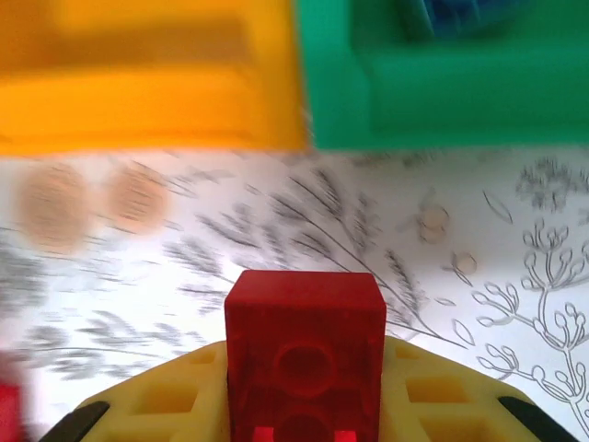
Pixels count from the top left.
Of the spot at pixel (124, 73) and the spot at pixel (133, 225), nearest the camera position is the spot at pixel (124, 73).
In this image, the depth of the spot at pixel (253, 92) is roughly 4 inches.
Of the two, the spot at pixel (145, 124) and the spot at pixel (561, 69), the one nearest the camera is the spot at pixel (561, 69).
From where the picture was taken, the spot at pixel (436, 117) is about 4 inches away.
Looking through the camera, the spot at pixel (503, 122) is about 4 inches away.
The estimated distance from the spot at pixel (253, 92) to the spot at pixel (436, 117) is 2 inches.
